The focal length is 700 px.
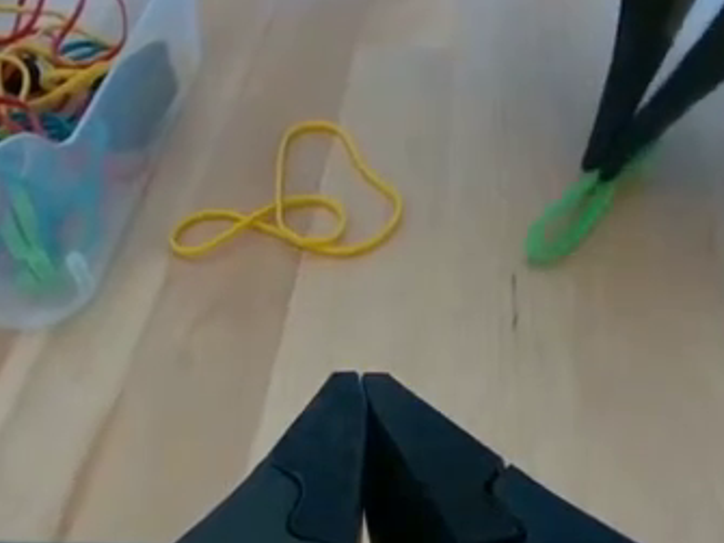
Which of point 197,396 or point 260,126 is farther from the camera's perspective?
point 260,126

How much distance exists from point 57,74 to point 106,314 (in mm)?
122

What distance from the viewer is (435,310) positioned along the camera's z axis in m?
0.234

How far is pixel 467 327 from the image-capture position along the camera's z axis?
0.752 ft

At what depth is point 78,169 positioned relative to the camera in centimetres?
21.8

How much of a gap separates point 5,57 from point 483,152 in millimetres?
204

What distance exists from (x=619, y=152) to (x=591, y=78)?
58 mm

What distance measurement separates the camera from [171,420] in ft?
0.684

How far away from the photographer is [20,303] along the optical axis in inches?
8.83

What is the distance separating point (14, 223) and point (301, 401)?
101 mm

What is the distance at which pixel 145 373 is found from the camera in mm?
219

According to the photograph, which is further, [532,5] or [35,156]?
[532,5]

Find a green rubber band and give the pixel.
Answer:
(571, 217)

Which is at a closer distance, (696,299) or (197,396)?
(197,396)

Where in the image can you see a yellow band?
[290, 217]

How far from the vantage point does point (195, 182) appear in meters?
0.276

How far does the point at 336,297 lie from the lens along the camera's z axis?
0.238 meters

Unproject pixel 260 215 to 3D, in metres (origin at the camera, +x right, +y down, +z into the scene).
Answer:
(-0.039, -0.021, 0.261)

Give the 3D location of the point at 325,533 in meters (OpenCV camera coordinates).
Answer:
(-0.003, 0.023, 0.060)
